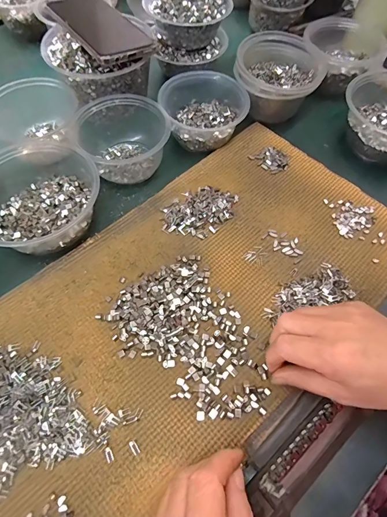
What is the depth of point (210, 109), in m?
0.414
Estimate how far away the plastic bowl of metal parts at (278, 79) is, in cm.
45.5
